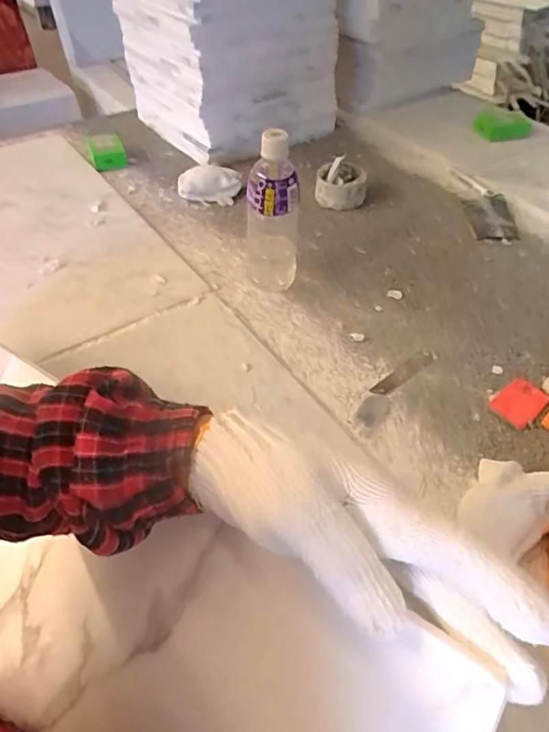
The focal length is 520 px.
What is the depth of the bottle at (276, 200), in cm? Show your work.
Endpoints: (275, 128), (272, 291)
Actual span ≈ 20.7 cm
Span in pixels = √((275 - 272)² + (291 - 128)²) = 163 px
Depth = focal length · actual span / span in pixels = 520 · 20.7 / 163 = 66.0 cm
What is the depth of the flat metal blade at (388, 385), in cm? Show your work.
Endpoints: (427, 354), (365, 426)
Actual span ≈ 11.3 cm
Span in pixels = √((427 - 365)² + (426 - 354)²) = 95 px
Depth = focal length · actual span / span in pixels = 520 · 11.3 / 95 = 61.9 cm
